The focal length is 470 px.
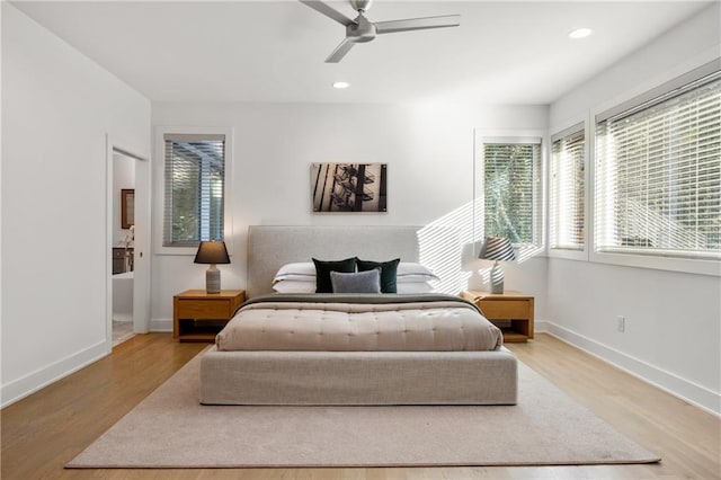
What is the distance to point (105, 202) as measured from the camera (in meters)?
4.02

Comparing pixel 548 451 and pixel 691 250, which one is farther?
pixel 691 250

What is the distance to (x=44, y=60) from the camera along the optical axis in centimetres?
325

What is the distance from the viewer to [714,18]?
285 centimetres

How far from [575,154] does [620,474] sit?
3338 millimetres

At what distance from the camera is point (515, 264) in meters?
5.14

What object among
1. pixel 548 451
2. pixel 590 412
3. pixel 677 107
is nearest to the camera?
pixel 548 451

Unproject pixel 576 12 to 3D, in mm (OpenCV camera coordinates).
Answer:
(1357, -1428, 2961)

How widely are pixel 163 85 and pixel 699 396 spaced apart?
4.88 metres

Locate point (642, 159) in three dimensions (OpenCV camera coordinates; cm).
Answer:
(214, -61, 356)

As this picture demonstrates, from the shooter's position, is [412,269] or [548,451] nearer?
[548,451]

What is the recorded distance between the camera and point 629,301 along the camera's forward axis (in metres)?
3.68

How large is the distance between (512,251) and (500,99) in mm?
1597

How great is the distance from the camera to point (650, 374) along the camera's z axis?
3.37 meters

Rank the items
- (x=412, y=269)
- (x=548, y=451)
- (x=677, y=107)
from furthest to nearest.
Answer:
(x=412, y=269) > (x=677, y=107) > (x=548, y=451)

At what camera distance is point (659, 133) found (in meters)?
3.38

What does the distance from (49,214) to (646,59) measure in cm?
445

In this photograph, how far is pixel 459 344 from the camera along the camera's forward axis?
2881 millimetres

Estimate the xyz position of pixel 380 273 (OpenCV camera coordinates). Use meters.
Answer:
(0.18, 0.31, 4.34)

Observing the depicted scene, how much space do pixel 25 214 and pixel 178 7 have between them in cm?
166

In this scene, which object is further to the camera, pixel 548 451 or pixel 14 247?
pixel 14 247

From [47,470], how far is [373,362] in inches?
64.2

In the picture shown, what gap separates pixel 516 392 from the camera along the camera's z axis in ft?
9.22
